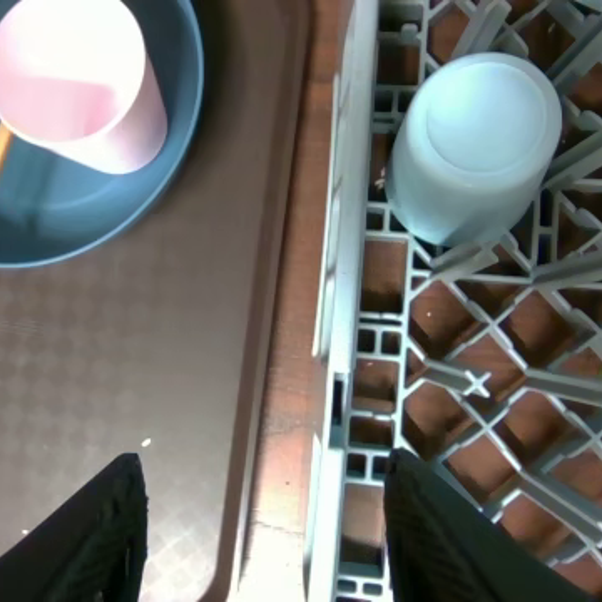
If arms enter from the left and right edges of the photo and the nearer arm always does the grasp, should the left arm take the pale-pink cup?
Yes.
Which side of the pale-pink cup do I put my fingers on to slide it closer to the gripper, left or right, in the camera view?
Left.
